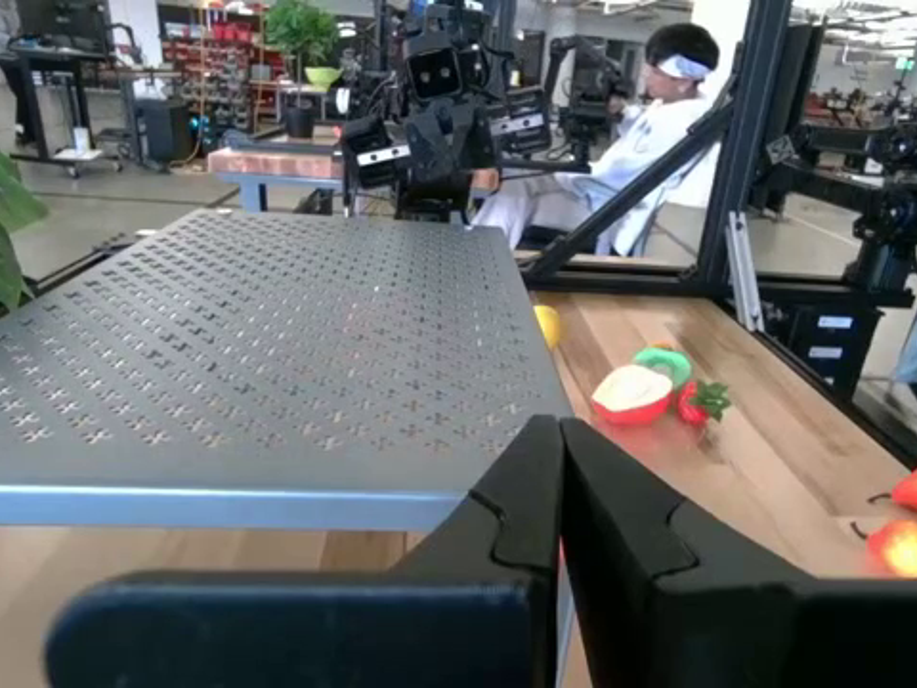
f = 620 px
the perforated rack camera range - 23.2 centimetres
the fruit at pixel 633,394 measured width - 6.0 centimetres
the fruit at pixel 633,394 z-depth - 49.5 centimetres
